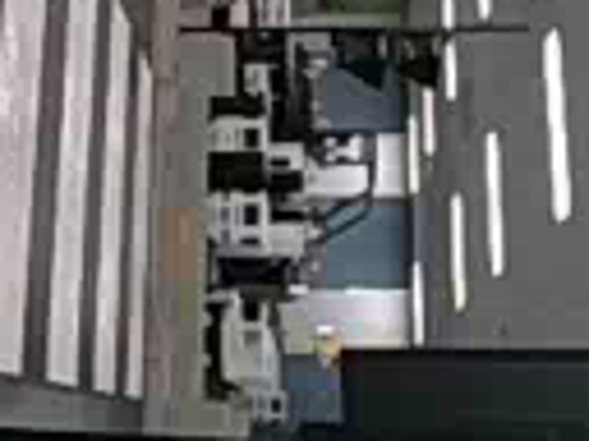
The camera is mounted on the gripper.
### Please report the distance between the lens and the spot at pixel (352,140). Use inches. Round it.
The spot at pixel (352,140) sits about 317 in away.

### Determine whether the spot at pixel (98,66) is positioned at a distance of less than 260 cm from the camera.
No.

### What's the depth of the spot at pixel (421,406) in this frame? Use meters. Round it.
Looks like 1.70 m.

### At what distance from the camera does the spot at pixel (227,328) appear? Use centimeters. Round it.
811 cm from the camera.

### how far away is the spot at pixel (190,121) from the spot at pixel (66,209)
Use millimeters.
Close to 2699 mm.

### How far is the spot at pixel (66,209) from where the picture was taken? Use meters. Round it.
Depth: 4.49 m.

